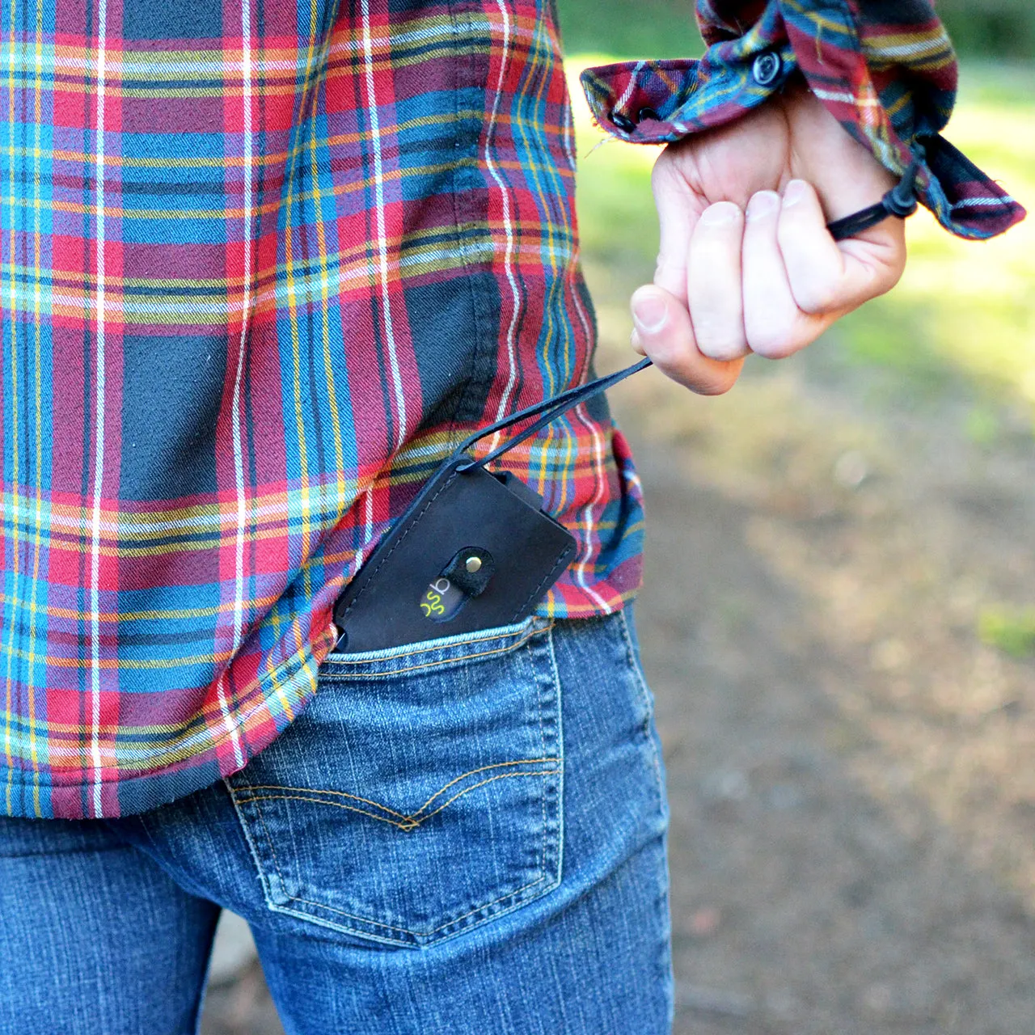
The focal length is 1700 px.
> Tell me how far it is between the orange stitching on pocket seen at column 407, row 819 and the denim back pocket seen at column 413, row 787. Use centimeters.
1.5
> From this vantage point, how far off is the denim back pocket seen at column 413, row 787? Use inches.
28.8
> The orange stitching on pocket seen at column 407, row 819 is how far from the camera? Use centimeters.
73.6
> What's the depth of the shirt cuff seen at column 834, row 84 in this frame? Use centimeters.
65.7
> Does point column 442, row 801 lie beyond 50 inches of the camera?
no
